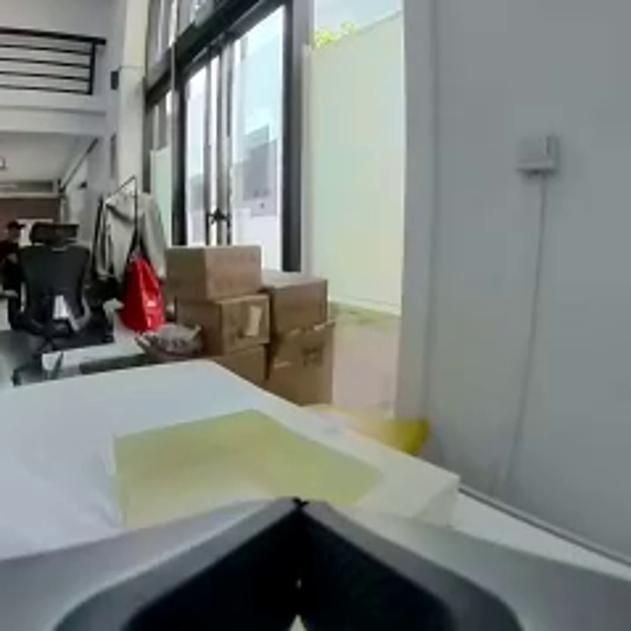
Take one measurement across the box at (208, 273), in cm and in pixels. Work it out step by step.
Real span ≈ 31.0 cm
Endpoints: (167, 273), (260, 273)
Span in pixels = 260 − 167 = 93 px
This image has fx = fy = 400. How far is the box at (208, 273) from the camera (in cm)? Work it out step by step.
Distance from the camera = focal length × real span ÷ span in pixels = 400 × 31.0 ÷ 93 = 133.3 cm
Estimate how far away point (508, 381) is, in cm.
88.8
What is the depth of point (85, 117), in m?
4.171
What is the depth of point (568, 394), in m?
0.770
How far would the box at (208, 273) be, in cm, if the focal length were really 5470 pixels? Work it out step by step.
Distance from the camera = focal length × real span ÷ span in pixels = 5470 × 31.0 ÷ 93 = 1823.3 cm
